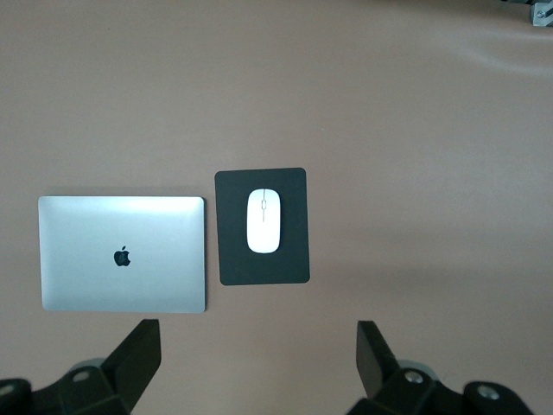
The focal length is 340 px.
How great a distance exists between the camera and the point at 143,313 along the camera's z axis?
0.62 meters

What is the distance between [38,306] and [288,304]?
466 millimetres

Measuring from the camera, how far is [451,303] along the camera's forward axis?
611mm

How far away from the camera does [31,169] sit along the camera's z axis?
60.6cm

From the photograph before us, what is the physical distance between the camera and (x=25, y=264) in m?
0.62

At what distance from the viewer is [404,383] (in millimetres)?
102

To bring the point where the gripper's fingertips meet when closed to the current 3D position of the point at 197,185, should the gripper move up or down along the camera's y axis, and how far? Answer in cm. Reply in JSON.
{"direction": "up", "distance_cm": 10.9}

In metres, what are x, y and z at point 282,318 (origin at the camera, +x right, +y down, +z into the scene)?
(0.005, 0.197, 0.616)

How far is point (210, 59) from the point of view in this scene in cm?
59.2

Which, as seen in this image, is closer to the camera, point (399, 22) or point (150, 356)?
point (150, 356)

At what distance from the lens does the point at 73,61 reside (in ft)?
1.95

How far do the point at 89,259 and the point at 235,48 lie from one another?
1.517 feet

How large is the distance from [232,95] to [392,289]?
0.46 m

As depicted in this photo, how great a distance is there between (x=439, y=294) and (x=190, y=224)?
18.50 inches

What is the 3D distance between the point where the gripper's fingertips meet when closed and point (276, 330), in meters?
0.48

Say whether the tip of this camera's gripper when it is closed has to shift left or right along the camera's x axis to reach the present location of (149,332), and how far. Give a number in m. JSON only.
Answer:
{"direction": "left", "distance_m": 0.043}

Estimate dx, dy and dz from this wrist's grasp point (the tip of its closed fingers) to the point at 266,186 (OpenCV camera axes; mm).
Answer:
(-12, -107, 438)

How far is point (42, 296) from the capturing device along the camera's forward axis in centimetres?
61.6

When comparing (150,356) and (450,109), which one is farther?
(450,109)

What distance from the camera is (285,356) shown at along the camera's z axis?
0.62 meters

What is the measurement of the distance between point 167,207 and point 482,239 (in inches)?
22.54

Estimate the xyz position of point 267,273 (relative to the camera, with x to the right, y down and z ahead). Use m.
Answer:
(-0.022, 0.114, 0.612)

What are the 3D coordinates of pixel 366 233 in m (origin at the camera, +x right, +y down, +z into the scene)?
(0.158, 0.039, 0.606)

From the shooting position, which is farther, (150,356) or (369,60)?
(369,60)

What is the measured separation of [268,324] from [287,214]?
0.21 m
